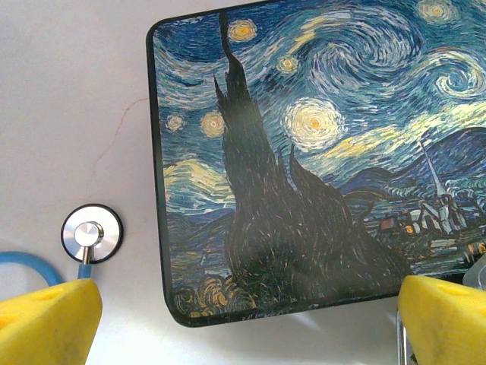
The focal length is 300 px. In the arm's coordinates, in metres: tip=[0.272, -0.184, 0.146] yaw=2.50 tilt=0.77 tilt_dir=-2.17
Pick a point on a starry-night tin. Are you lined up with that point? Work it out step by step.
Starry-night tin: pixel (304, 152)
Where the gripper would land if lowered vertically: (253, 289)
Error right in the picture ≈ 0.028 m
Error up in the picture ≈ 0.067 m
Picture right, in the arm's axes = (cos(yaw), sin(yaw)) = (cos(2.50), sin(2.50)) = (-0.801, 0.598)
Picture up, in the arm's axes = (-sin(yaw), cos(yaw)) = (-0.598, -0.801)
Move = error right · picture right + error up · picture up = 0.028 · (-0.801, 0.598) + 0.067 · (-0.598, -0.801) = (-0.062, -0.037) m
Target = tip + move = (0.272, -0.184) + (-0.062, -0.037) = (0.210, -0.221) m
Length of the move = √((-0.062)² + (-0.037)²) = 0.072 m
Lined up (within 0.02 m)? 0.072 ≥ 0.02, so no
